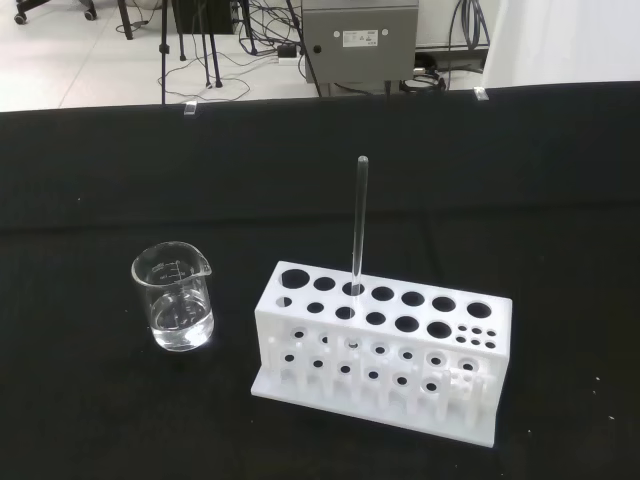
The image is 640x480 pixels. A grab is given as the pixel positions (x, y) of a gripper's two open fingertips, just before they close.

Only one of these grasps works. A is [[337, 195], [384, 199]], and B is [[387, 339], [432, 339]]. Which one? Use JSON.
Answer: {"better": "A", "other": "too_narrow"}

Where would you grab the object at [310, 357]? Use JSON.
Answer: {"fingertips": [[370, 206], [374, 177]]}

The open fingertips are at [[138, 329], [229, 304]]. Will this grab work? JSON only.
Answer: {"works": false, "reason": "slips"}

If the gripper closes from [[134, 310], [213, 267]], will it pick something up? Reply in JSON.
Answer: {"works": true}

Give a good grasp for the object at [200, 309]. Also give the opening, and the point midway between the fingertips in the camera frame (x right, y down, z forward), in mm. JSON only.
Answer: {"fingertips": [[128, 295], [218, 272]], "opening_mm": 90, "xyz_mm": [-149, 43, 616]}

